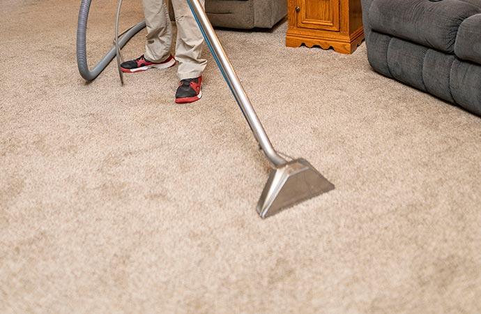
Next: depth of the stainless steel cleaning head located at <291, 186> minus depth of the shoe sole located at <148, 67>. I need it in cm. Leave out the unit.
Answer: -126
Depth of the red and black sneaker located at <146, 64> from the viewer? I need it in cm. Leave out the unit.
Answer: 419
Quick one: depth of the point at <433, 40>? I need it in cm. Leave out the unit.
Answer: 344
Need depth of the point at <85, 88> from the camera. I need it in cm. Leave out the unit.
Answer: 400
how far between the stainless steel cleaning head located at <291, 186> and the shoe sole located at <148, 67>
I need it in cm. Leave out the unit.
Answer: 154
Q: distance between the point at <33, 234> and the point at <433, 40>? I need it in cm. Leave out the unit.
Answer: 184
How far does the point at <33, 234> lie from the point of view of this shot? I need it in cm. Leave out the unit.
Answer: 292
